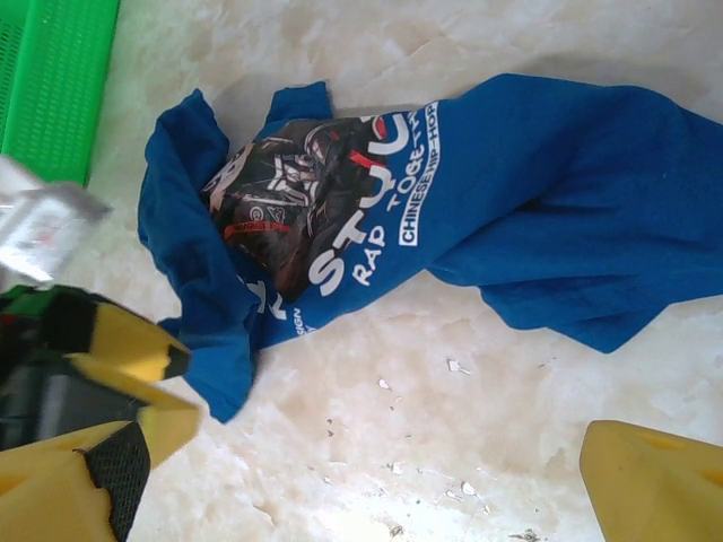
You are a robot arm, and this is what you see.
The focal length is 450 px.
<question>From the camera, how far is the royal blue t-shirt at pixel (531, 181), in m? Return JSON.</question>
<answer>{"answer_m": 0.239}</answer>
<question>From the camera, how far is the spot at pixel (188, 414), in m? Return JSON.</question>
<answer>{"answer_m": 0.199}</answer>
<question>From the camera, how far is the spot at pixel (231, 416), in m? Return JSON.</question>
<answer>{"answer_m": 0.360}</answer>
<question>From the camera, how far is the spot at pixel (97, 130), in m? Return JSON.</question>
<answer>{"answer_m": 0.549}</answer>
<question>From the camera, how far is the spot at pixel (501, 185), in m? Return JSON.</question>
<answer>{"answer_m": 0.238}</answer>
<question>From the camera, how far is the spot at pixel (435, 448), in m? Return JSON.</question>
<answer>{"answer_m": 0.277}</answer>
